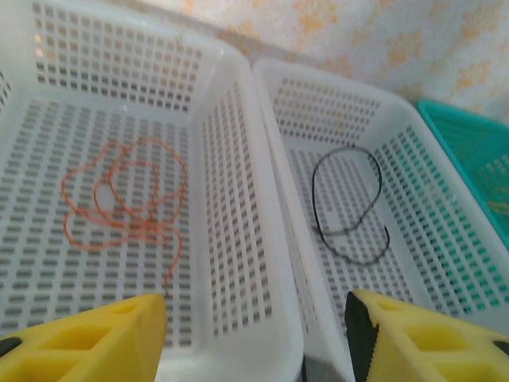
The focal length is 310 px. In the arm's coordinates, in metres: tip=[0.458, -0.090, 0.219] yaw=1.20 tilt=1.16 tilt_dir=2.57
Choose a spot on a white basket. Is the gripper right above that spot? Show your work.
White basket: at (444, 264)
Spot straight below the gripper: below the image
Gap right in the image ≈ 0.316 m
Gap up in the image ≈ 0.133 m
Image right, in the arm's axes = (cos(yaw), sin(yaw)) = (cos(1.20), sin(1.20)) = (0.362, 0.932)
Image up, in the arm's axes = (-sin(yaw), cos(yaw)) = (-0.932, 0.362)
Move = gap right × image right + gap up × image up = 0.316 × (0.362, 0.932) + 0.133 × (-0.932, 0.362) = (-0.010, 0.343) m
Target = tip + move = (0.458, -0.090) + (-0.010, 0.343) = (0.448, 0.253) m
Length of the move = √((-0.010)² + 0.343²) = 0.343 m
Lined up (within 0.02 m)? 0.343 ≥ 0.02, so no
